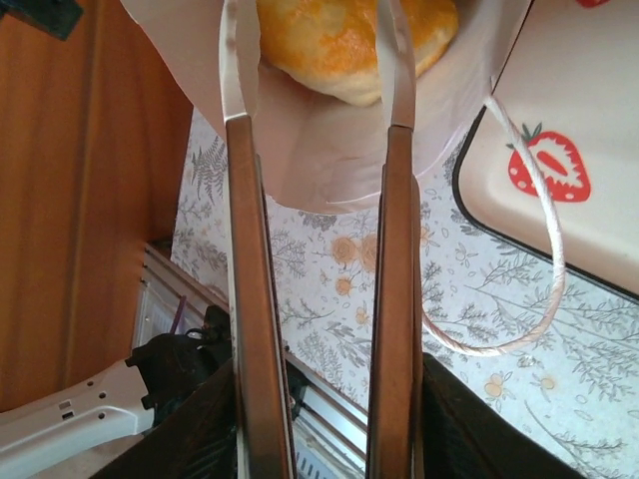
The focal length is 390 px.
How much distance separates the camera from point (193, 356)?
1.364 ft

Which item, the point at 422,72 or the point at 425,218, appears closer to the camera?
the point at 422,72

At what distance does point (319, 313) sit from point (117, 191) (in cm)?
41.0

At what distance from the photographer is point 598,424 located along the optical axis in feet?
0.888

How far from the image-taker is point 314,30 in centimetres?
22.2

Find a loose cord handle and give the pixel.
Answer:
[557,251]

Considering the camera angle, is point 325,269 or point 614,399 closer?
point 614,399

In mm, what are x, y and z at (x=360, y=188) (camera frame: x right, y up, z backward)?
(23, 31, -220)

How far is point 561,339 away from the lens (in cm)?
28.4

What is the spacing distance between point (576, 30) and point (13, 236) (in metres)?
0.679

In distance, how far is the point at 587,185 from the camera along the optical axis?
266mm

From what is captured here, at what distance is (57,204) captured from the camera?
56.6 cm

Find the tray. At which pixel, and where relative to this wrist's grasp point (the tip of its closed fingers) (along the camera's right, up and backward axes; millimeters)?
(589, 90), offset (182, 137, -167)

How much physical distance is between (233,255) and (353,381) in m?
0.360

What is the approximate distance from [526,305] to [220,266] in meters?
0.402

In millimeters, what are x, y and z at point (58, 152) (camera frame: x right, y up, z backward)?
(-369, 128, -541)

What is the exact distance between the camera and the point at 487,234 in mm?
299

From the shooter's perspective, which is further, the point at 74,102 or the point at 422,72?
the point at 74,102

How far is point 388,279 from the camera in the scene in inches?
3.31
